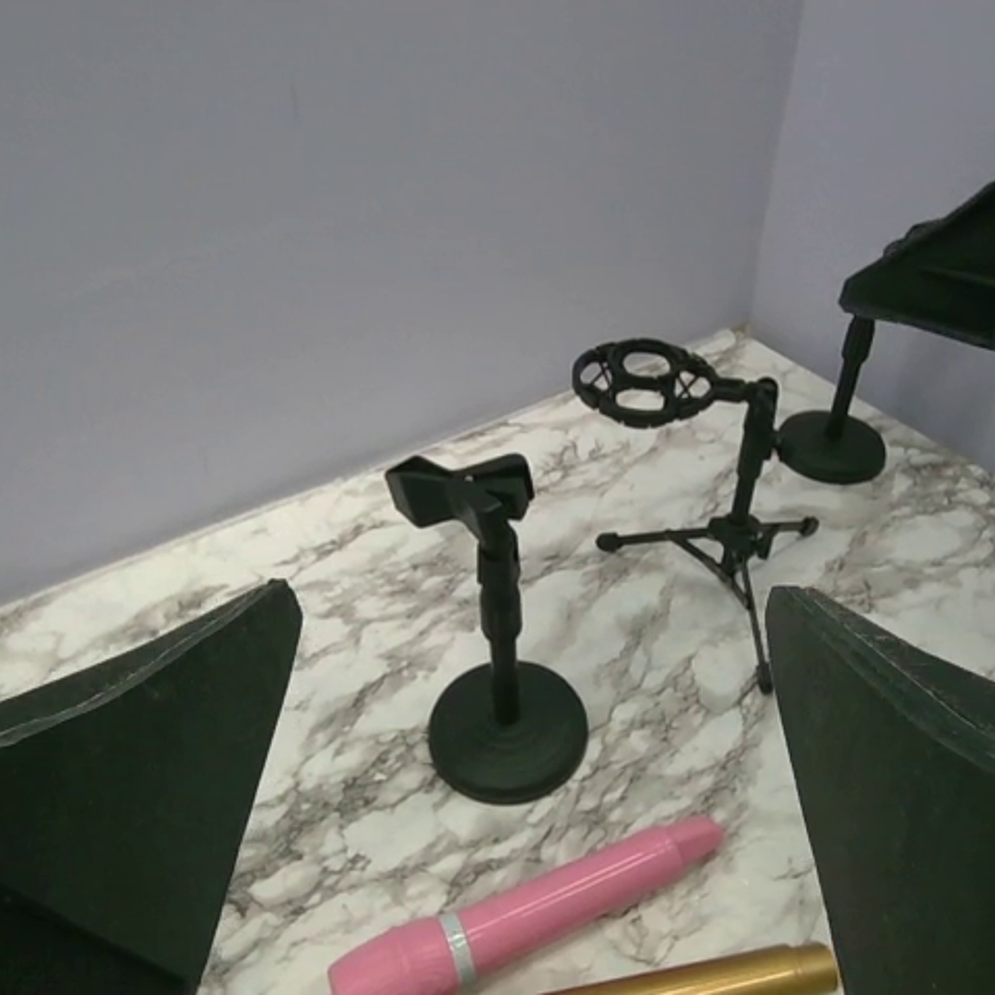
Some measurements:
<question>Give the distance from the end effector fingertips to the pink microphone at column 438, row 954.
(A) 741 mm (B) 161 mm (C) 346 mm</question>
<answer>C</answer>
<question>need to line the fingers up with the clip stand at column 508, row 730, which way, left or right?
(A) left (B) right</question>
<answer>A</answer>
<question>The distance from the gripper fingertips to the gold microphone at column 780, row 962 is what?
(A) 548 mm (B) 255 mm (C) 374 mm</question>
<answer>C</answer>
<question>how far do I still have to push forward to be even with the clip stand at column 508, row 730
(A) 153 mm (B) 83 mm</question>
<answer>A</answer>
